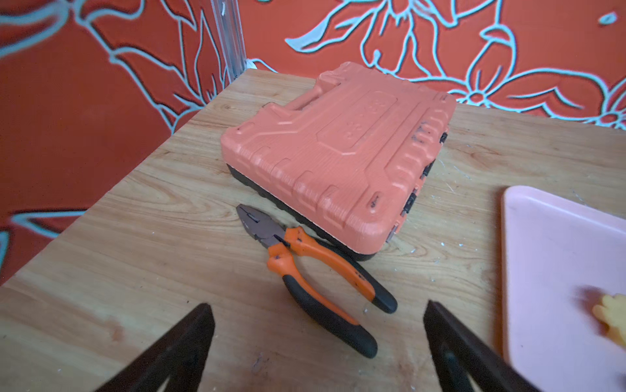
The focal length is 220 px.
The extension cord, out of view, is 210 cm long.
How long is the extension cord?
210 cm
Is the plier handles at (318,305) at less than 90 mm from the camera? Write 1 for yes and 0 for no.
0
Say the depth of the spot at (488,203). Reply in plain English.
The picture puts the spot at (488,203) at a depth of 258 mm.
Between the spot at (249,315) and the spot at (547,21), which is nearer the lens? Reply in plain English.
Of the two, the spot at (547,21) and the spot at (249,315), the one nearest the camera is the spot at (249,315).
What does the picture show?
A pair of pliers lies open beside a closed plastic case on a wooden surface, with part of a pink tray at the right and a red patterned backdrop behind.
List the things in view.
Pliers, plastic case, pink tray, yellowish object, wooden surface, patterned backdrop, dark gripper fingers
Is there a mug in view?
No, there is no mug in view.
